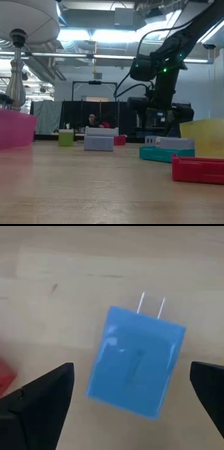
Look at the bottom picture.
In this picture, how far from the camera is the blue plug-in block at (x=136, y=370)? Roughly is fine. Tell me briefly. Somewhere near 110 mm.
